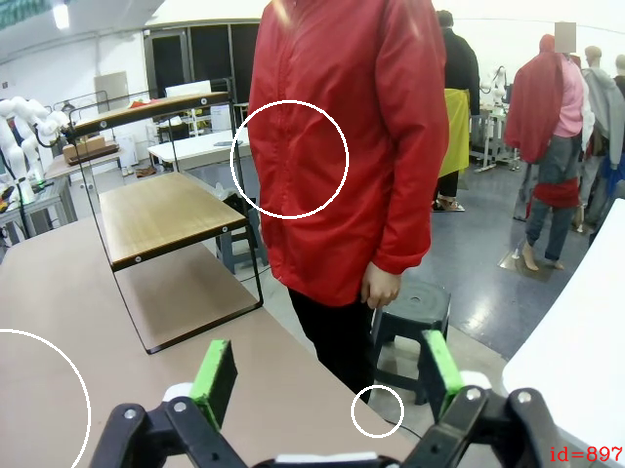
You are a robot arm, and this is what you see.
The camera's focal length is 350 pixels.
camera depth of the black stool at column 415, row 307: 48.1 in
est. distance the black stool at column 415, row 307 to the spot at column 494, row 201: 95.4 in
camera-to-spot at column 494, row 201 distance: 121.9 in
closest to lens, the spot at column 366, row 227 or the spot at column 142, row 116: the spot at column 142, row 116
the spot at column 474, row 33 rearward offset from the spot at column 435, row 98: 170.8 in
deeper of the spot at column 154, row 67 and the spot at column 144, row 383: the spot at column 154, row 67
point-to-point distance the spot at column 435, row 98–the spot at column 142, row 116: 17.2 in
